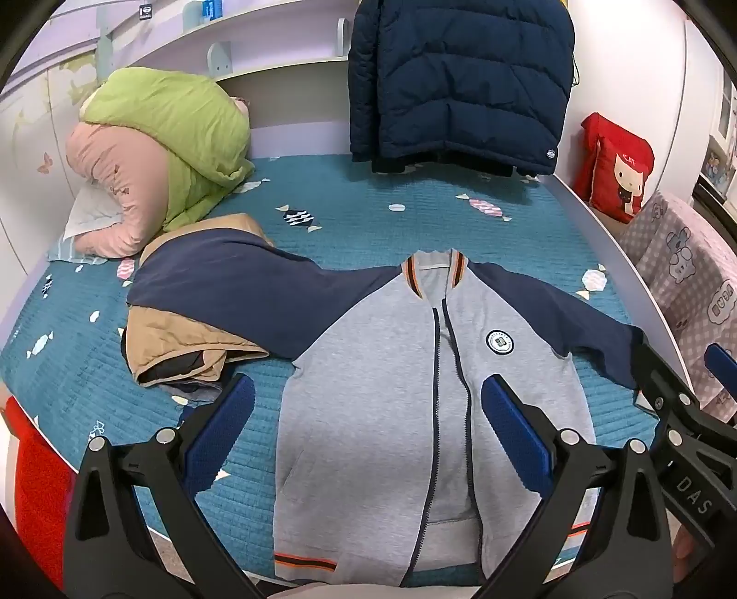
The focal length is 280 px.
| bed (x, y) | 368,216 |
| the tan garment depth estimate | 0.31 m. |
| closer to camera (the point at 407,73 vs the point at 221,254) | The point at 221,254. |
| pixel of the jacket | 377,392 |
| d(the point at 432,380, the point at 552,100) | 0.70 m. |
